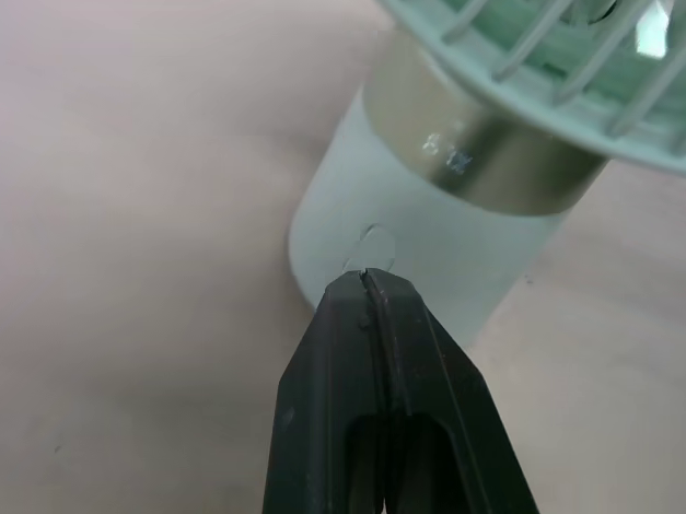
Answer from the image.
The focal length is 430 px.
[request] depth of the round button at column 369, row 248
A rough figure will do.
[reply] 5 in
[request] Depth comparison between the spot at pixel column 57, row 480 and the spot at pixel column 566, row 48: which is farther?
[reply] the spot at pixel column 57, row 480
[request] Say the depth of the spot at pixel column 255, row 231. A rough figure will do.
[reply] 6 in
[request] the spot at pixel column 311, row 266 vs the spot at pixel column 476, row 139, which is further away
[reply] the spot at pixel column 311, row 266
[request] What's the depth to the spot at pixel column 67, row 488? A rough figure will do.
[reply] 4 in
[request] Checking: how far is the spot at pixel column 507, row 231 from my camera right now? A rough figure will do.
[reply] 4 in
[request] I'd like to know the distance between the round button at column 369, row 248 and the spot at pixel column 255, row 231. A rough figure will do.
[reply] 2 in
